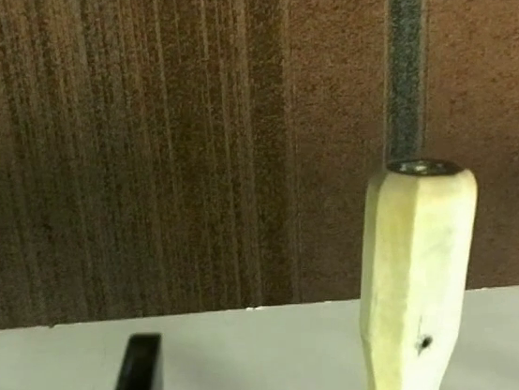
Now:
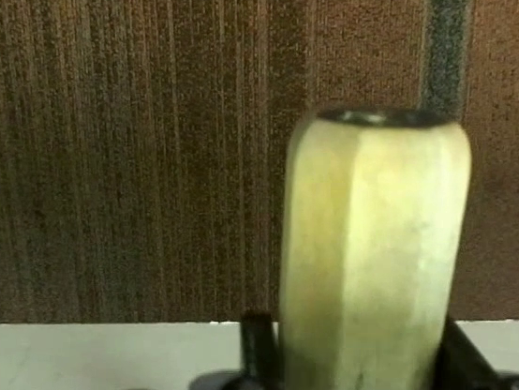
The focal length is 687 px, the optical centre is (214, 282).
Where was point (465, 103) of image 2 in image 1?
[425, 101]
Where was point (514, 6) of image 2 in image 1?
[463, 12]
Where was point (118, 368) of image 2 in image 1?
[183, 350]
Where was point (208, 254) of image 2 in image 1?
[204, 252]
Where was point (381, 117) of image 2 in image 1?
[423, 167]
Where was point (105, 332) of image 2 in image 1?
[165, 322]
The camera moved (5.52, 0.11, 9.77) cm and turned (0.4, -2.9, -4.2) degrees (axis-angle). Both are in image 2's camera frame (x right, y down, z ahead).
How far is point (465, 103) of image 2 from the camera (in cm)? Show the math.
Match in image 1: (425, 101)
Lens distortion: small
With the camera's turn undone = (425, 101) rotated by (-0.4, 2.9, 4.2) degrees = (476, 120)
Disparity in y = 120 - 103 = 17 px
Pixels from centre = 120 - 282 = -162 px
Depth = (focal length * move down - pixels from centre * move ahead) / disparity = (687 * 0.11 - (-162) * 9.77) / 17 = (75.57 - (-1582.74)) / 17 = 1658.31 / 17 = 97.5 cm
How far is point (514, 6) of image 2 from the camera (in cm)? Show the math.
Match in image 1: (463, 12)
Lens distortion: small
With the camera's turn undone = (463, 12) rotated by (-0.4, 2.9, 4.2) degrees = (522, 33)
Disparity in y = 33 - 6 = 27 px
Pixels from centre = 33 - 282 = -249 px
Depth = (focal length * move down - pixels from centre * move ahead) / disparity = (687 * 0.11 - (-249) * 9.77) / 27 = (75.57 - (-2432.73)) / 27 = 2508.3 / 27 = 92.9 cm
